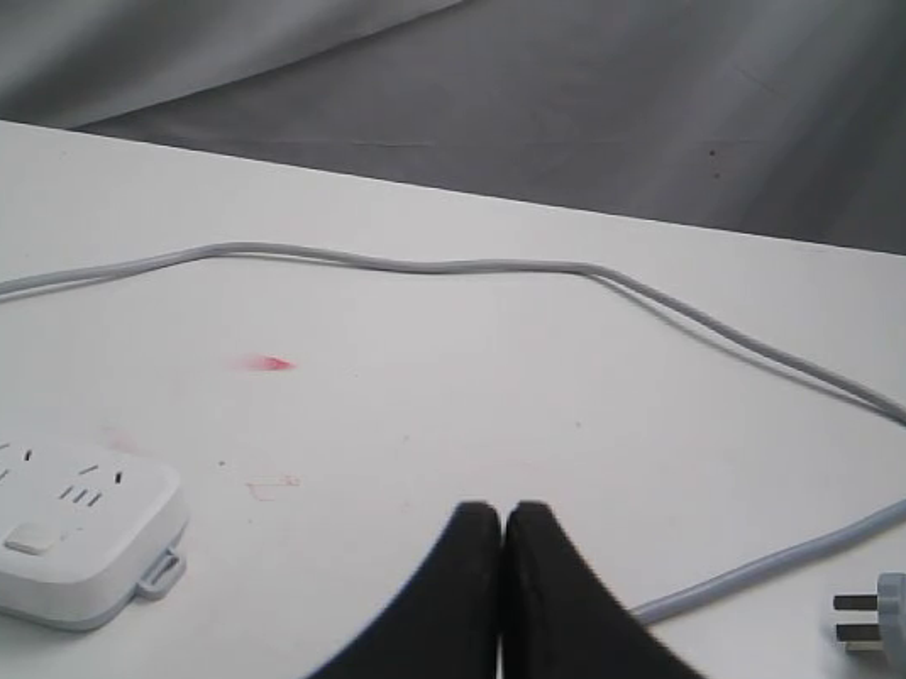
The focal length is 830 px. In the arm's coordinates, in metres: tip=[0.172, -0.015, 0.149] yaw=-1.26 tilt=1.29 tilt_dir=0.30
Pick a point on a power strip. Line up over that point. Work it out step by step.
Power strip: at (61, 527)
Where the gripper would land: below the image
Gap right in the image ≈ -0.152 m
Gap up in the image ≈ 0.145 m
Image right, in the arm's axes = (cos(yaw), sin(yaw)) = (cos(-1.26), sin(-1.26)) = (0.306, -0.952)
Image up, in the arm's axes = (-sin(yaw), cos(yaw)) = (0.952, 0.306)
Move = gap right × image right + gap up × image up = -0.152 × (0.306, -0.952) + 0.145 × (0.952, 0.306) = (0.092, 0.189) m
New position = tip + move = (0.172, -0.015) + (0.092, 0.189) = (0.264, 0.174) m
Length of the move = √(0.092² + 0.189²) = 0.210 m
Lined up before moving (within 0.02 m)? 0.210 ≥ 0.02, so no
